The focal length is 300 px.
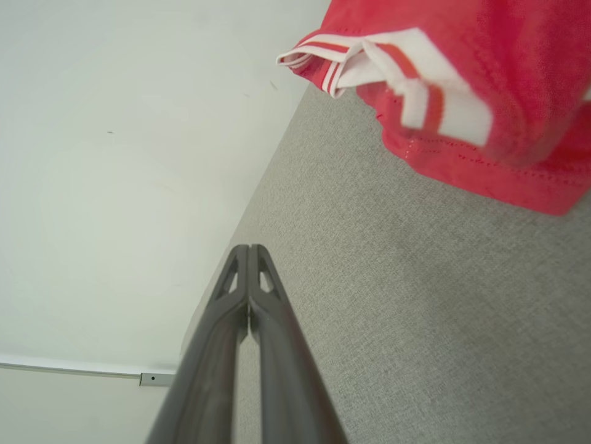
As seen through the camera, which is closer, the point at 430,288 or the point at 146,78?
the point at 430,288

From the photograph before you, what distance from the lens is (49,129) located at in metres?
0.426

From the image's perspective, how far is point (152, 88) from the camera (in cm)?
43.8

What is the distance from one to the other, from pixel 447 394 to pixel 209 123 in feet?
1.590

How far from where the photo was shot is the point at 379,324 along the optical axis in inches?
7.26

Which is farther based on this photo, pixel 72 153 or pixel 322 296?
pixel 72 153

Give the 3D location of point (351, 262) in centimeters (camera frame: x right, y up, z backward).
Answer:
(3.8, -2.8, -21.7)

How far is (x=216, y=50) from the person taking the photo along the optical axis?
0.443 meters

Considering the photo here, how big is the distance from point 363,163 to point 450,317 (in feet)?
0.391

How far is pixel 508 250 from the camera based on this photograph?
138 mm

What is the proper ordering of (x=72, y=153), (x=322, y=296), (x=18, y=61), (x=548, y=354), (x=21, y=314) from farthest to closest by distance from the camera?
(x=21, y=314), (x=72, y=153), (x=18, y=61), (x=322, y=296), (x=548, y=354)

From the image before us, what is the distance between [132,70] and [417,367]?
49.0cm

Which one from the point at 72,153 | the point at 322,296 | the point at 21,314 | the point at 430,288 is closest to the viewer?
the point at 430,288

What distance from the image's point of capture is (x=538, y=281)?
0.417 feet

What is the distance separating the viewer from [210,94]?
47.5cm

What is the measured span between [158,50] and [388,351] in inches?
18.41

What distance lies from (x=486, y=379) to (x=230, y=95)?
1.597 ft

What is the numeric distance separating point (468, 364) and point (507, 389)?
16 millimetres

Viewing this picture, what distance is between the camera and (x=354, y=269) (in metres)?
0.212

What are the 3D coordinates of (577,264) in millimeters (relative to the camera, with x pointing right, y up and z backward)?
(103, -15, -119)

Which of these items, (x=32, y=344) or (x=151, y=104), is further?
(x=32, y=344)

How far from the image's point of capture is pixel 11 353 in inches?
26.90

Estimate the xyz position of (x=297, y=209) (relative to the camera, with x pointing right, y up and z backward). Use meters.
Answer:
(0.001, 0.013, -0.308)
